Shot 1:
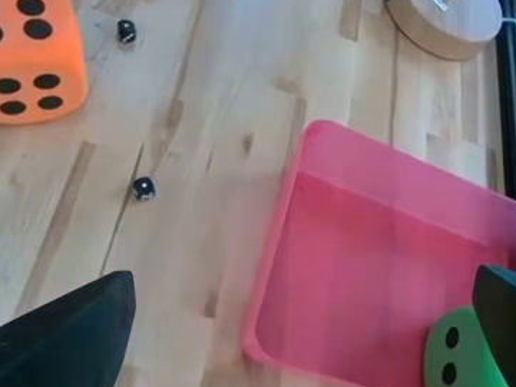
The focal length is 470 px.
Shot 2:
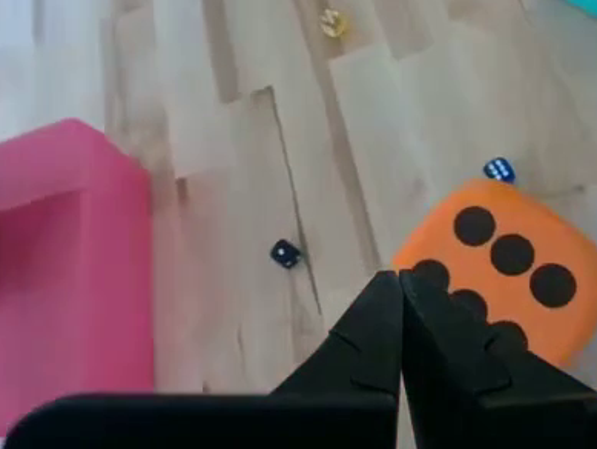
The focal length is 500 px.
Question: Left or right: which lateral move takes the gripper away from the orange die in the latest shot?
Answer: left

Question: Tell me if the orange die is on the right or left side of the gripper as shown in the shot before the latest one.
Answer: left

